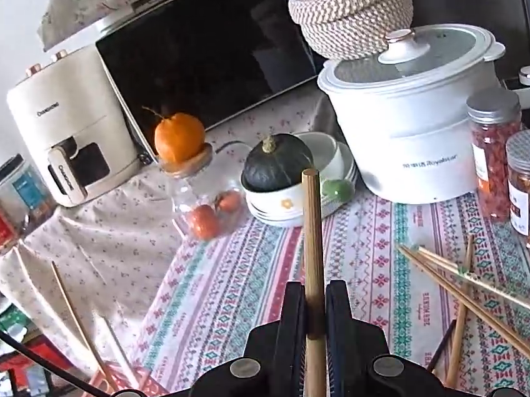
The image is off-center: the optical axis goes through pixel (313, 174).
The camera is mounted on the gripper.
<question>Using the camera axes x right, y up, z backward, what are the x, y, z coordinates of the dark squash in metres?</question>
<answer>[-0.058, 0.040, -0.522]</answer>
